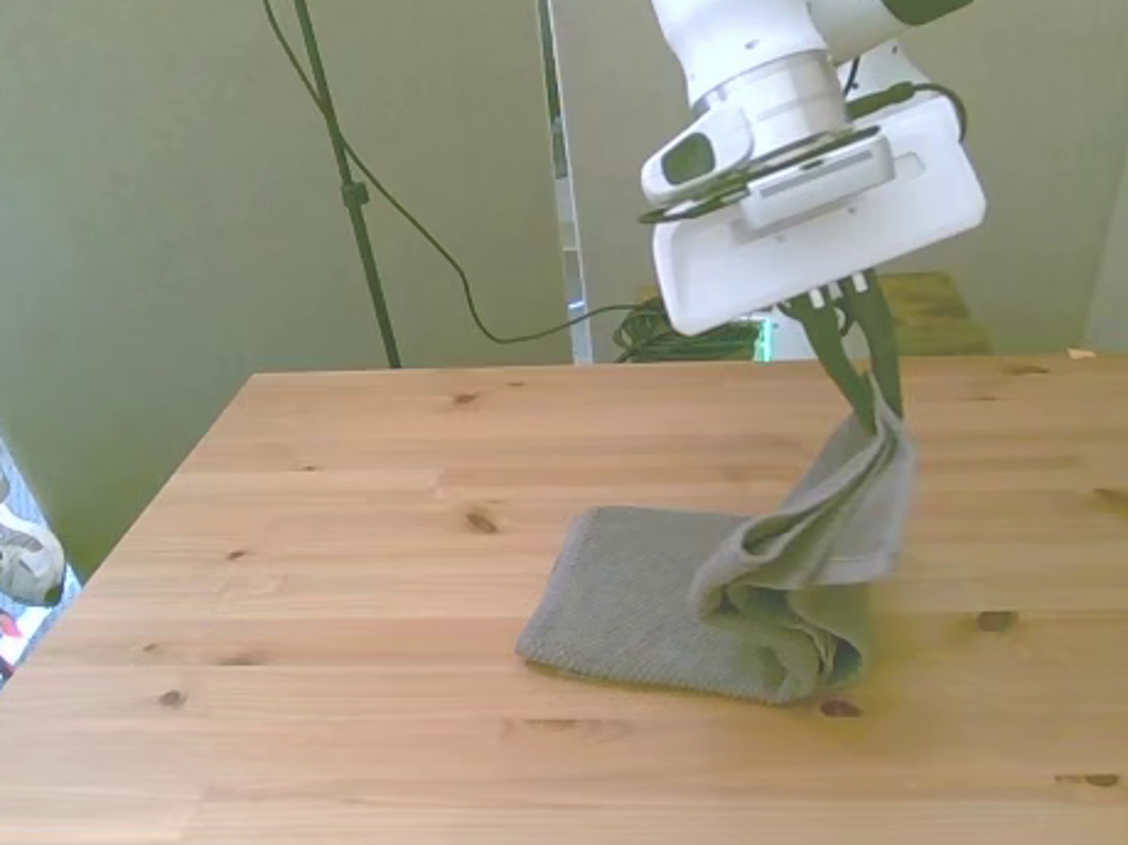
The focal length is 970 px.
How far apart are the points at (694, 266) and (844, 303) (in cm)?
9.3
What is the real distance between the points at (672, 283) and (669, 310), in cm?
1.6
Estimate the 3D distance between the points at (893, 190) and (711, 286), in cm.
12.0
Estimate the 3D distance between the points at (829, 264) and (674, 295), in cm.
9.3
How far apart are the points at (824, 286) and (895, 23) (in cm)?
16.7
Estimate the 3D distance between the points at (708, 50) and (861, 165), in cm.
11.0
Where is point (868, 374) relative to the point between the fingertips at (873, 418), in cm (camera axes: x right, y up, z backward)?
-0.6, 2.6, 1.4
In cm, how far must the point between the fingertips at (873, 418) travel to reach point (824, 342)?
5.8
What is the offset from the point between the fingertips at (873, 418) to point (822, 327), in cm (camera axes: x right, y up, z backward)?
-3.4, 5.4, 1.7
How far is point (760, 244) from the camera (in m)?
0.57
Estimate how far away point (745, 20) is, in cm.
53.8
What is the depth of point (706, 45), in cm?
54.7
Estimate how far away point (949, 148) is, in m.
0.57
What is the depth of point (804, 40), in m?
0.55
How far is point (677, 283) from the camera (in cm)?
57.5
